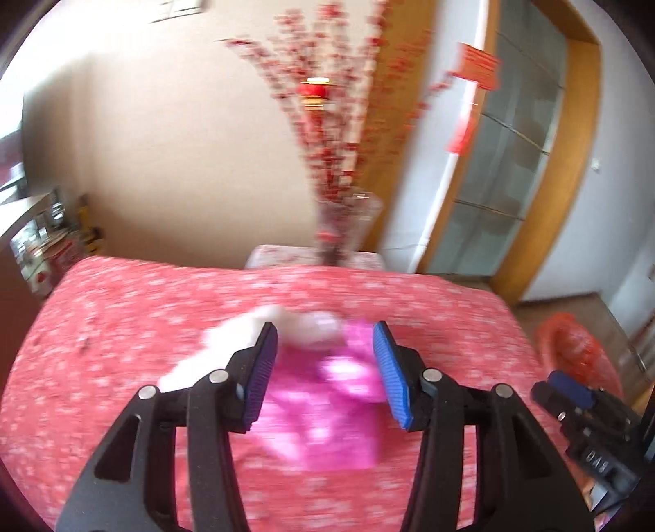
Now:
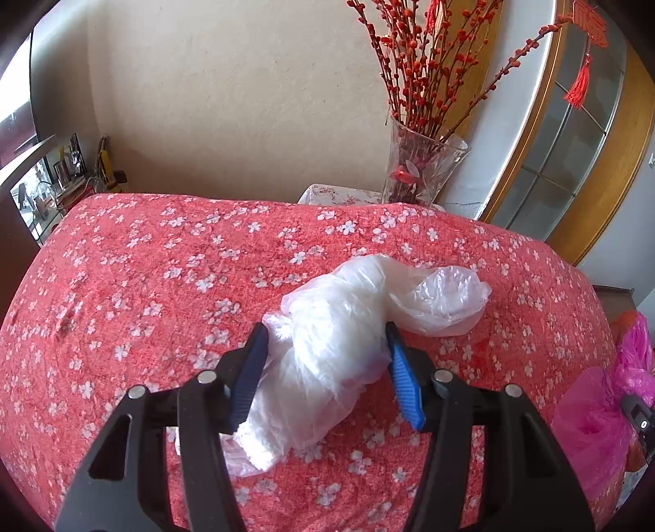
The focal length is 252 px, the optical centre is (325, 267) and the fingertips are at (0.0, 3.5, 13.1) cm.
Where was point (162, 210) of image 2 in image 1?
[147, 273]
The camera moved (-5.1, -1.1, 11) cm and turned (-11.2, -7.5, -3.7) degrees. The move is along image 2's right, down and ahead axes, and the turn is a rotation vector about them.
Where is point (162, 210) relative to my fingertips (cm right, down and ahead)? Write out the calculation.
In image 1: (147, 273)
Lens distortion: too large to triangulate
Depth ≈ 18.0 cm
Right of the camera ≈ -14.0 cm
Down from the camera ≈ -4.9 cm
Offset = (right, down, depth) - fingertips = (-14.0, -4.9, 18.0) - (0.0, 3.5, 13.1) = (-14.0, -8.4, 4.9) cm
Would the fingertips close on that exact spot? no
